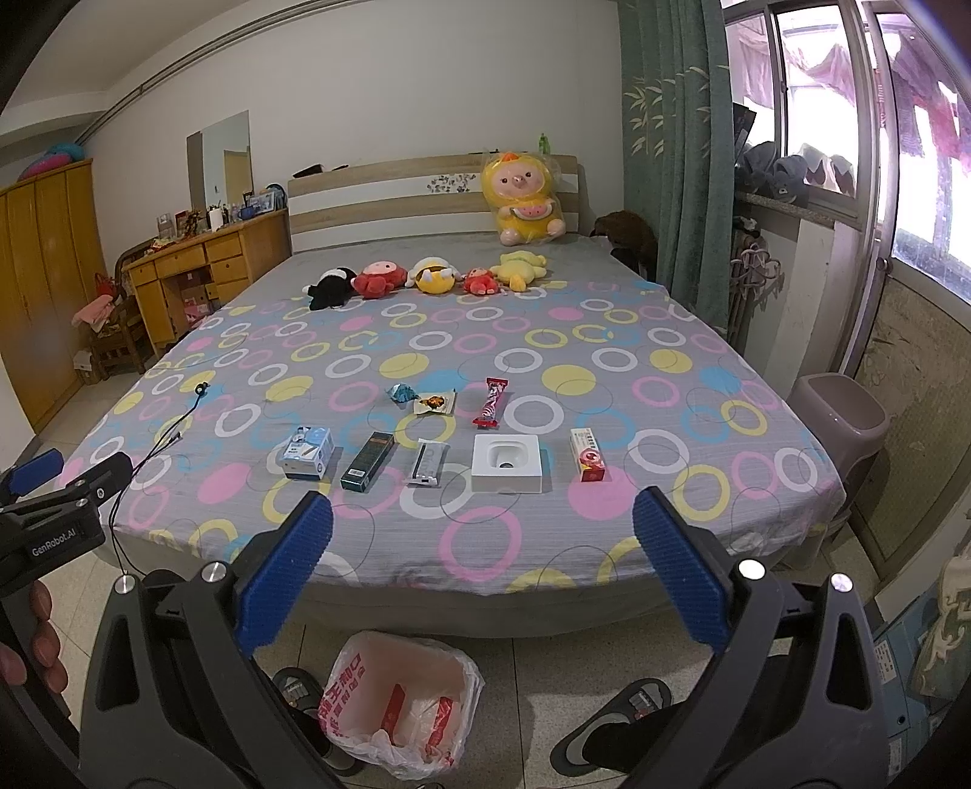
To grasp the white box at (507, 464), what opening width is needed? No need to be exact. Spell it out. Answer: Nine centimetres.
From where this photo was taken, how far away is the patterned cover? No need to be exact. Spell it out. Answer: Eighty-five centimetres.
How much distance separates the camera from the bag at (399, 700)? No need to be exact. Spell it out. Answer: Fifty-six centimetres.
